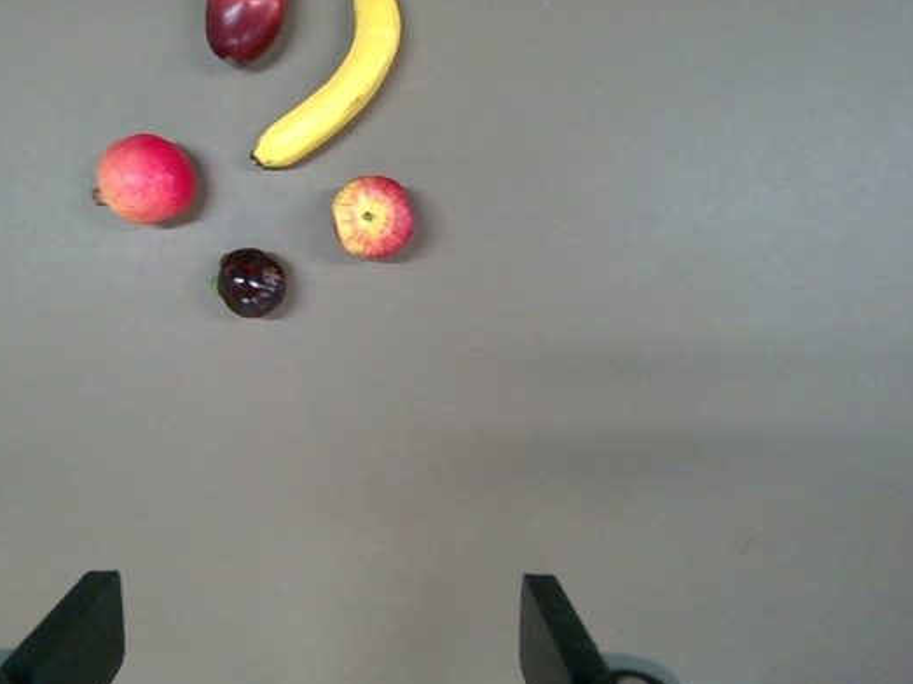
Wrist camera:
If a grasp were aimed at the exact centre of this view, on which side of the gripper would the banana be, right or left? left
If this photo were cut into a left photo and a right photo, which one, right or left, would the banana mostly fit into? left
